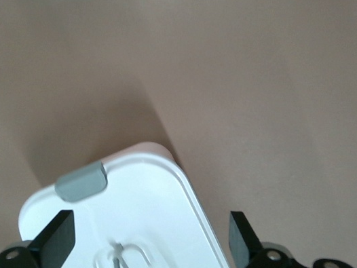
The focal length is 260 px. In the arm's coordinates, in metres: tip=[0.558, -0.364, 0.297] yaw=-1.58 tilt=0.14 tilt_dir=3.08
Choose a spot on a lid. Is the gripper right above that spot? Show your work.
Lid: at (152, 203)
Where the gripper would land: (163, 123)
Offset right in the image ≈ -0.012 m
Offset up in the image ≈ -0.068 m
Image right, in the arm's axes = (cos(yaw), sin(yaw)) = (cos(-1.58), sin(-1.58)) = (-0.009, -1.000)
Image up, in the arm's axes = (-sin(yaw), cos(yaw)) = (1.000, -0.009)
Move = offset right × image right + offset up × image up = -0.012 × (-0.009, -1.000) + (-0.068) × (1.000, -0.009) = (-0.068, 0.013) m
New position = tip + move = (0.558, -0.364) + (-0.068, 0.013) = (0.490, -0.351) m
Distance to move = √((-0.068)² + 0.013²) = 0.069 m
Lined up (within 0.02 m)? 0.069 ≥ 0.02, so no
